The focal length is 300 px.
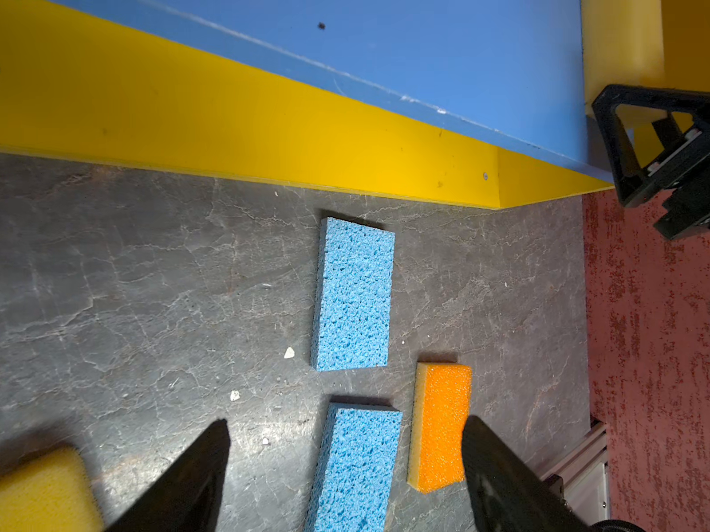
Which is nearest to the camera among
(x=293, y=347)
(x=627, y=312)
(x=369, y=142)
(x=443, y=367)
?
(x=293, y=347)

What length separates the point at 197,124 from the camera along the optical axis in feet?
0.648

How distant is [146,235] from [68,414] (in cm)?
10.5

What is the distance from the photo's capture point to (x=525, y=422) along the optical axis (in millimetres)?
446

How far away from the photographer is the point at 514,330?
438 millimetres

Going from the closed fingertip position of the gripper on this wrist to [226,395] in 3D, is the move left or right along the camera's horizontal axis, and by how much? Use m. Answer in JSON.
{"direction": "left", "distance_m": 0.089}

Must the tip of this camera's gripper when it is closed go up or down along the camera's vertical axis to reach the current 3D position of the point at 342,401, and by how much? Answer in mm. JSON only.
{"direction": "down", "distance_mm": 64}

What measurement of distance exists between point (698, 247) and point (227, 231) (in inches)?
28.39

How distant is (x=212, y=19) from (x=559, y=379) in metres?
0.625

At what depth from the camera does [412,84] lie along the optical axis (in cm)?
12.7

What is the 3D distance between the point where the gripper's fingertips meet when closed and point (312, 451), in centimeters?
18.8

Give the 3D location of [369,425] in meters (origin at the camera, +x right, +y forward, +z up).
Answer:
(0.012, 0.268, -0.132)

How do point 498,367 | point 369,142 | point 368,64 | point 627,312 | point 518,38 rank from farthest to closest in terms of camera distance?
1. point 627,312
2. point 498,367
3. point 369,142
4. point 518,38
5. point 368,64

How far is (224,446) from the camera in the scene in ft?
0.294

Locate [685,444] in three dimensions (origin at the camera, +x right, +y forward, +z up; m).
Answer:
(0.558, 0.527, -0.282)

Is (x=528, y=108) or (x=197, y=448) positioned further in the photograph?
(x=528, y=108)

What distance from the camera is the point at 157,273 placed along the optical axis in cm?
19.3

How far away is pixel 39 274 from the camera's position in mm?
161

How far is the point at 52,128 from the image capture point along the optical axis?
157 mm

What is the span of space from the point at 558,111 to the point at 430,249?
16.6 cm

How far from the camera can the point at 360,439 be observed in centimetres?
26.2

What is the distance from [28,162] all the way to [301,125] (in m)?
0.168

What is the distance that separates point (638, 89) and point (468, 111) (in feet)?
0.452

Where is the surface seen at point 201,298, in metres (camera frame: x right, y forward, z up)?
(-0.108, 0.207, -0.021)

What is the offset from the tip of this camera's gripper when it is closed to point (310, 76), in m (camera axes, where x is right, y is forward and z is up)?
(-0.012, 0.012, 0.114)

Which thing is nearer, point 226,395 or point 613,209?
point 226,395

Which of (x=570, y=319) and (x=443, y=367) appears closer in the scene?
(x=443, y=367)
